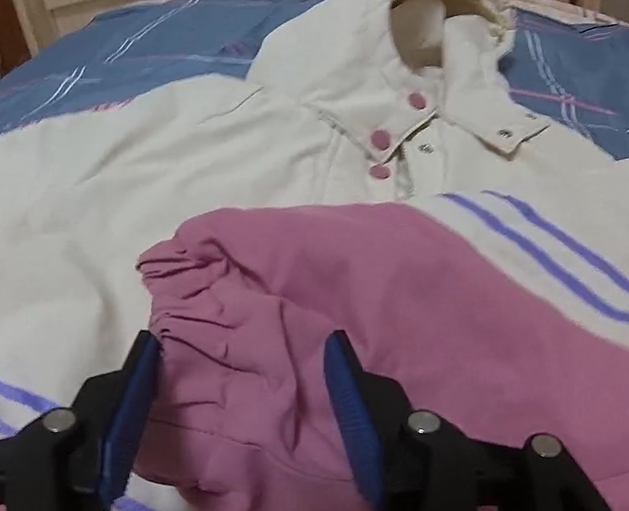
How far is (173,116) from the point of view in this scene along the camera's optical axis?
0.304m

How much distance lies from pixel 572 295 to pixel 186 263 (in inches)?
7.36

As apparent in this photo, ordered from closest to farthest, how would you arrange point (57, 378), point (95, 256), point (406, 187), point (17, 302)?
point (57, 378) → point (17, 302) → point (95, 256) → point (406, 187)

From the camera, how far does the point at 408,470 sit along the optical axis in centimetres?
7.2

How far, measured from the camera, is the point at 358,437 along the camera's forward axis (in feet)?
0.283

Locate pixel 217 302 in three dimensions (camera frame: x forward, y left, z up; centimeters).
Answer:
(15.8, 3.6, -1.8)

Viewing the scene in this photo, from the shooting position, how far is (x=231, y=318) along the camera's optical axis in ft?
0.493

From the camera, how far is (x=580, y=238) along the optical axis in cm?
20.9

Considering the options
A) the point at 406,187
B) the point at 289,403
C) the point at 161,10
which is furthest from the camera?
the point at 161,10

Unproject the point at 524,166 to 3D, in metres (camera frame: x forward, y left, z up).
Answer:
(0.286, -0.158, 0.062)

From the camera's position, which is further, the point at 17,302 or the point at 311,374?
the point at 17,302

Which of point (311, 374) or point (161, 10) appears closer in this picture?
point (311, 374)

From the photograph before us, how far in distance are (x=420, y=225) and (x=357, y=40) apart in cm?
19.2

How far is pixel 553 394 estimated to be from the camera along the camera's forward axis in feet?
0.465

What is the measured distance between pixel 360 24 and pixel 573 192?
0.691 feet

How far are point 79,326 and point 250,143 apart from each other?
0.566 ft

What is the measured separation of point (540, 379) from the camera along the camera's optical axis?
14.7 centimetres

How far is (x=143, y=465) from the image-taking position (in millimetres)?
113

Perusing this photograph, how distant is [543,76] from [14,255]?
587mm

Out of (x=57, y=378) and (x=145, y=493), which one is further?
(x=57, y=378)

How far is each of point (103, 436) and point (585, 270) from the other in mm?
224

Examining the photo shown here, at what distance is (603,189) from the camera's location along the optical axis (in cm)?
26.5

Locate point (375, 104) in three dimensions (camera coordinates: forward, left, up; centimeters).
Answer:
(31.2, -5.0, 11.5)
